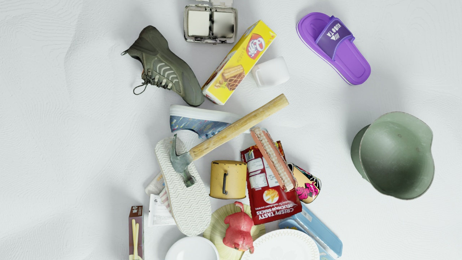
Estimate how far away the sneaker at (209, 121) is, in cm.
88.0
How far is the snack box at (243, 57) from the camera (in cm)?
87.3
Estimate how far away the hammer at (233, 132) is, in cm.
83.1
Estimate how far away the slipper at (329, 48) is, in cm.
94.9
